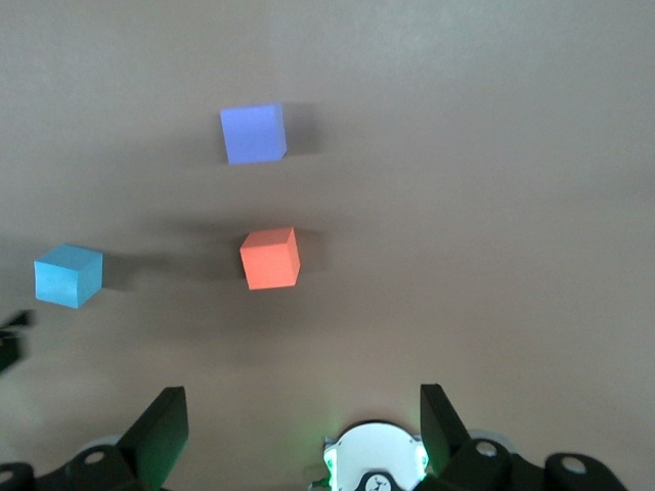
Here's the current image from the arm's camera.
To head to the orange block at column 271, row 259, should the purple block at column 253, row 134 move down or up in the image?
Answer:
down
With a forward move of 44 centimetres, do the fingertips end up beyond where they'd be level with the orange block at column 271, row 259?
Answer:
Yes
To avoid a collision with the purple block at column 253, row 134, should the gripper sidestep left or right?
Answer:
right
